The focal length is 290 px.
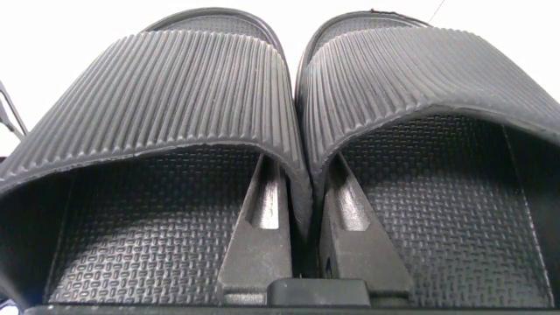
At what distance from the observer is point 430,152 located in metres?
0.11

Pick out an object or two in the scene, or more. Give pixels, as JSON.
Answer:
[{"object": "black slippers", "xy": [202, 96]}]
